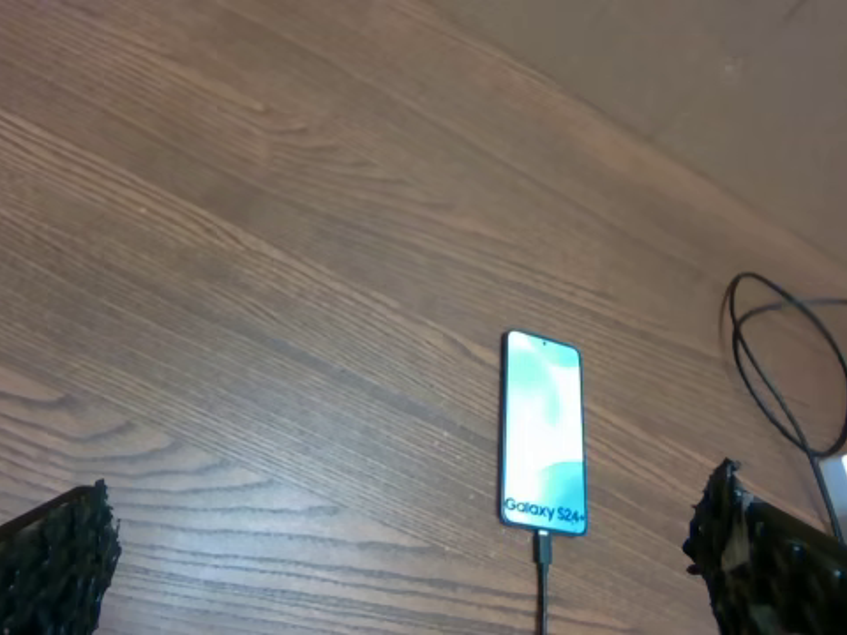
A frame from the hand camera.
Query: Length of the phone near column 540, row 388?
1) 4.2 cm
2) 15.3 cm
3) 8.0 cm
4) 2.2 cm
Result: 2)
